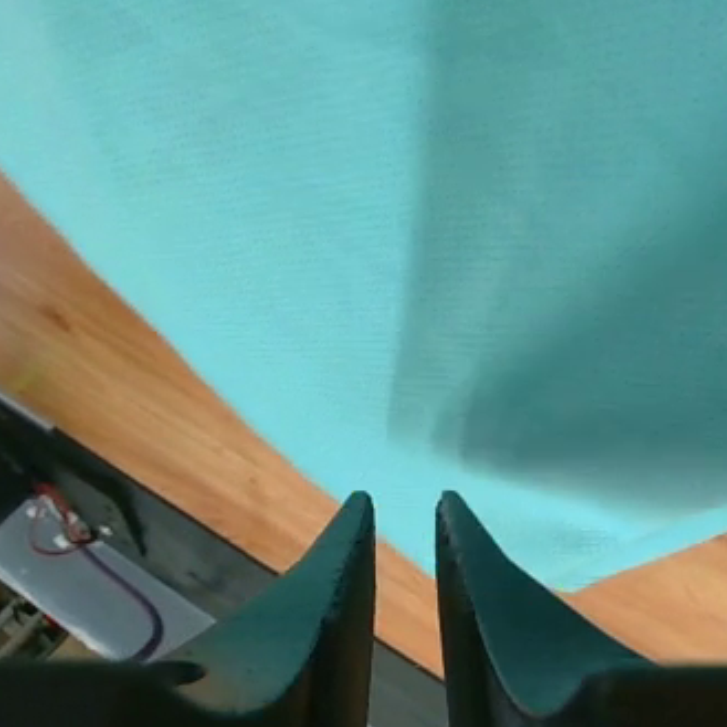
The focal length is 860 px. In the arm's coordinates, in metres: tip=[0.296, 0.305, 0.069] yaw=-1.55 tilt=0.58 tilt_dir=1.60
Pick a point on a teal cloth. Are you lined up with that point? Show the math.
Teal cloth: pixel (615, 204)
Where the gripper would land: (462, 443)
Offset right in the image: about 0.017 m
Offset up in the image: about 0.059 m
Image right, in the arm's axes = (cos(yaw), sin(yaw)) = (cos(-1.55), sin(-1.55)) = (0.021, -1.000)
Image up, in the arm's axes = (-sin(yaw), cos(yaw)) = (1.000, 0.021)
Move = offset right * image right + offset up * image up = 0.017 * (0.021, -1.000) + 0.059 * (1.000, 0.021) = (0.059, -0.016) m
Goal = tip + move = (0.296, 0.305) + (0.059, -0.016) = (0.355, 0.289) m
Length of the move = sqrt(0.059^2 + (-0.016)^2) = 0.061 m
Lined up (within 0.02 m)? 0.061 >= 0.02, so no
